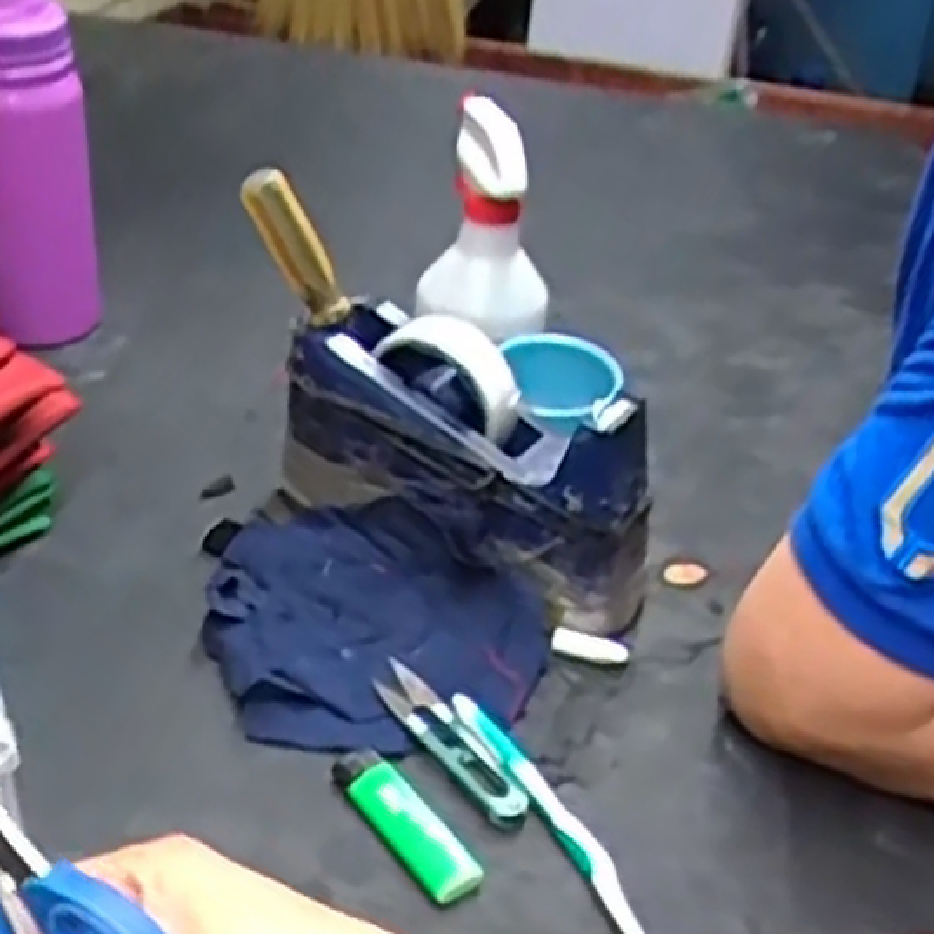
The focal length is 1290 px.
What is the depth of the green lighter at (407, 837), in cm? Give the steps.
Opposite edges: (348, 754), (467, 895)
Actual size: about 7.8 cm
Size in the image = sqrt((467 - 348)^2 + (895 - 754)^2) = 185 px
Distance = focal length * actual size / size in the image = 1290 * 7.8 / 185 = 54.4 cm
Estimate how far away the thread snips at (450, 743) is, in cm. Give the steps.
Opposite edges: (388, 661), (527, 812)
Actual size: about 9.2 cm
Size in the image = sqrt((527 - 388)^2 + (812 - 661)^2) = 205 px
Distance = focal length * actual size / size in the image = 1290 * 9.2 / 205 = 57.9 cm
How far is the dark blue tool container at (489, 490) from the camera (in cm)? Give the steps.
Opposite edges: (288, 390), (648, 530)
Actual size: about 20.1 cm
Size in the image = sqrt((648 - 288)^2 + (530 - 390)^2) = 386 px
Distance = focal length * actual size / size in the image = 1290 * 20.1 / 386 = 67.2 cm
